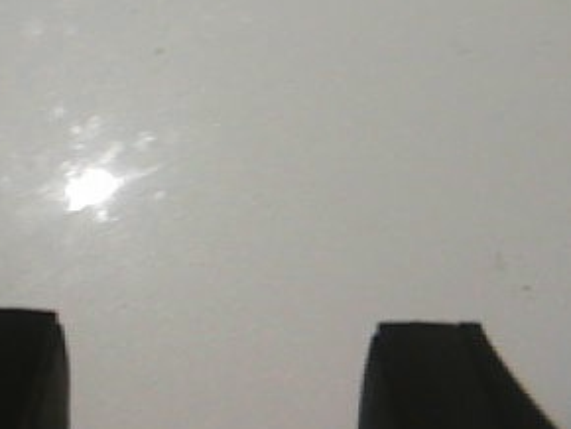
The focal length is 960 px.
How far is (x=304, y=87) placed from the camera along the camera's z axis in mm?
522

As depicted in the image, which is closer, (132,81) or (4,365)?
(4,365)

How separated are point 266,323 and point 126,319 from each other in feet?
0.229

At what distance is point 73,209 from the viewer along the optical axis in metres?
0.503

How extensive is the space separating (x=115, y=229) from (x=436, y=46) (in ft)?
0.652

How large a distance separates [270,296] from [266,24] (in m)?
0.158

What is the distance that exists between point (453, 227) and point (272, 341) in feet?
0.350

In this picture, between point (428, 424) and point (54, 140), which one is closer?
point (428, 424)

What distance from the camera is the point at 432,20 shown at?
532 millimetres

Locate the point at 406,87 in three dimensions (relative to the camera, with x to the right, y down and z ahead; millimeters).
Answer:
(65, -68, 518)

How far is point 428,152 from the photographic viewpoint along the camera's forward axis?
503 mm

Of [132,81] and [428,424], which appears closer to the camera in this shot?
[428,424]

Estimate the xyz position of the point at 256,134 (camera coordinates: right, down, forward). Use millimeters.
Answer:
(-15, -43, 513)

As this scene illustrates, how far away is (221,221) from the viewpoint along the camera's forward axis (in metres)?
0.496

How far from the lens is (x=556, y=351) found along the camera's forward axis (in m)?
0.463

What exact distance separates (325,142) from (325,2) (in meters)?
0.087

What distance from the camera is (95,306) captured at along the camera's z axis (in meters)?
0.483

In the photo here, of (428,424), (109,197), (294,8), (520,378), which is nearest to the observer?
(428,424)

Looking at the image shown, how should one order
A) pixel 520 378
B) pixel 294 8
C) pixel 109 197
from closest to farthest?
pixel 520 378 < pixel 109 197 < pixel 294 8

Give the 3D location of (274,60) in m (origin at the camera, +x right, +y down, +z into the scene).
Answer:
(-0.006, -0.085, 0.529)

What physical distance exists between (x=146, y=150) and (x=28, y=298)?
99 millimetres

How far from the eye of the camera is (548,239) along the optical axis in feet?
1.587

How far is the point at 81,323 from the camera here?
48.0 cm
